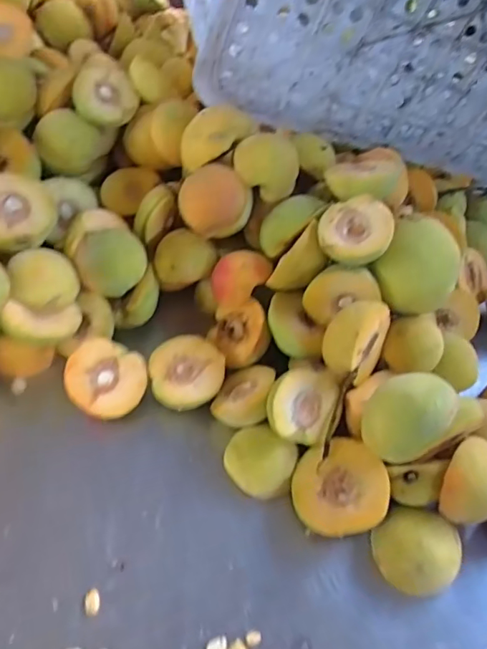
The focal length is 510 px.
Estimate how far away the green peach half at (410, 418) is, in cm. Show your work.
Edge pixels: (361, 417), (455, 417)
Physical span: about 6.8 cm
Span in the image = 455 - 361 = 94 px
Depth = focal length * physical span / span in the image = 510 * 6.8 / 94 = 36.9 cm
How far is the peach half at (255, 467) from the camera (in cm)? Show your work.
Edge pixels: (260, 424), (260, 500)
Physical span: about 6.1 cm
Span in the image = 500 - 424 = 76 px
Depth = focal length * physical span / span in the image = 510 * 6.1 / 76 = 40.9 cm
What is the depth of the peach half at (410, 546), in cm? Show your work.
Edge pixels: (371, 552), (462, 552)
Physical span: about 6.8 cm
Span in the image = 462 - 371 = 91 px
Depth = focal length * physical span / span in the image = 510 * 6.8 / 91 = 38.1 cm
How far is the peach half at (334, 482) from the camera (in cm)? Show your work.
Edge pixels: (340, 437), (340, 538)
Physical span: about 7.9 cm
Span in the image = 538 - 437 = 101 px
Depth = focal length * physical span / span in the image = 510 * 7.9 / 101 = 39.9 cm
